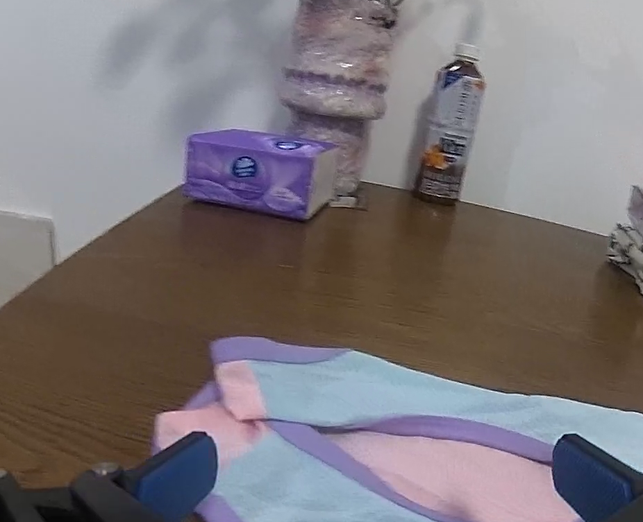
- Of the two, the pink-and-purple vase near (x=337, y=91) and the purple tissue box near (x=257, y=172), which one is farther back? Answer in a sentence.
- The pink-and-purple vase is further away.
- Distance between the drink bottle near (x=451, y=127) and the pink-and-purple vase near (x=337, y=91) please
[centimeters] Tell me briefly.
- Just about 15.1 centimetres.
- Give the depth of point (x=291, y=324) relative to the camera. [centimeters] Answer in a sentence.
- I'd say 32.7 centimetres.
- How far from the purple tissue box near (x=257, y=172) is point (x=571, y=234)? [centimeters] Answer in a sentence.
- I get 41.9 centimetres.
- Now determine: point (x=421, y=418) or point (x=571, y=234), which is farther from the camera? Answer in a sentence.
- The more distant is point (x=571, y=234).
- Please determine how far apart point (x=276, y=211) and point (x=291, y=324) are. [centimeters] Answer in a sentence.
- That's roughly 19.9 centimetres.
